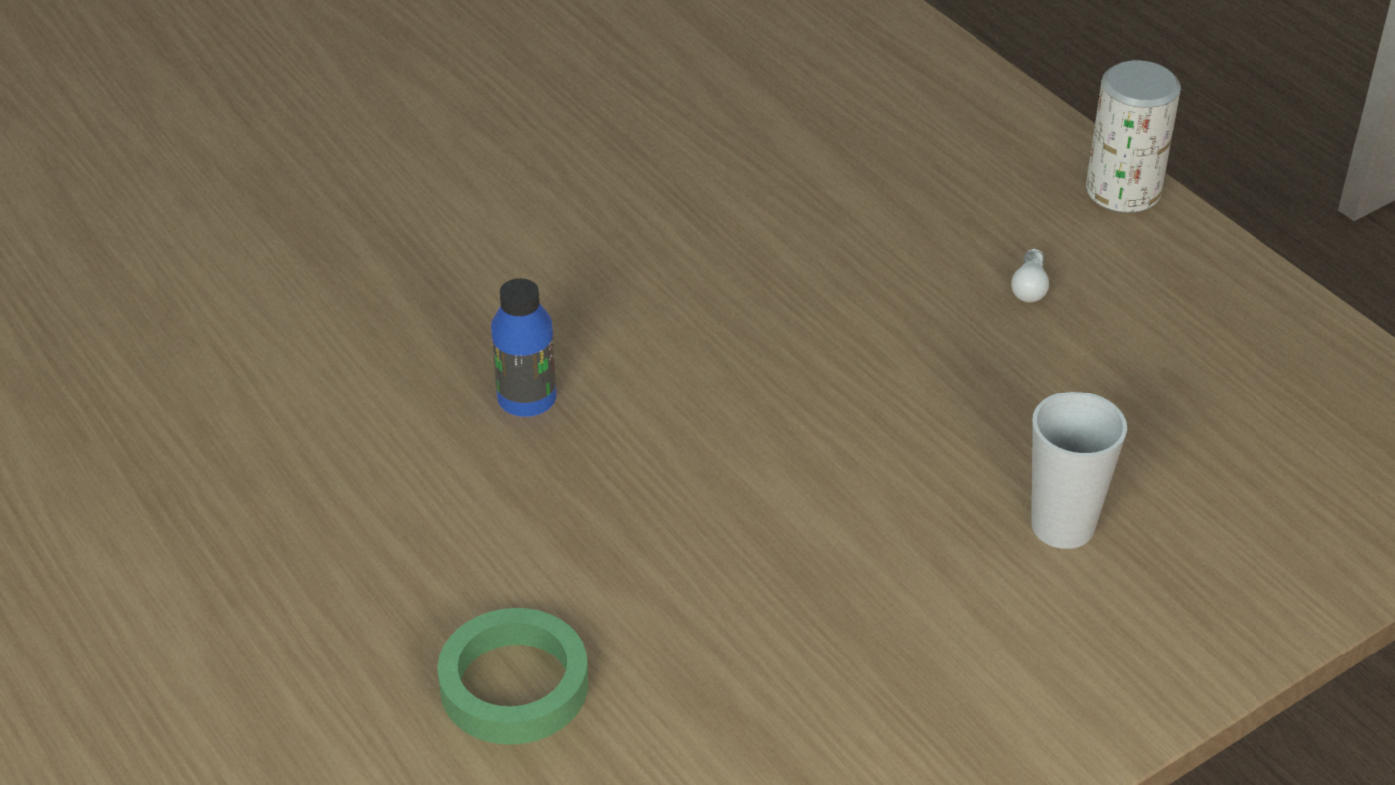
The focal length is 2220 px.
The distance from the bottle at <523, 351> to the cup at <1072, 465> is 0.43 m.
Taking depth into account, the point at <1091, 100> and the can at <1132, 135> are 1.49 m apart.
From the viewpoint of this photo, the cup at <1072, 465> is 1.59 m away.
Measured from the camera, the point at <187, 559> is 1.65 m away.
The nearer to the camera, of the point at <1165, 89> and the point at <1091, 100>, is the point at <1165, 89>.
Between the point at <679, 104> and the bottle at <523, 351>, the more distant from the lens is the point at <679, 104>.
The straight-line distance between the point at <1013, 262> and the point at <187, 559> is 0.74 m.
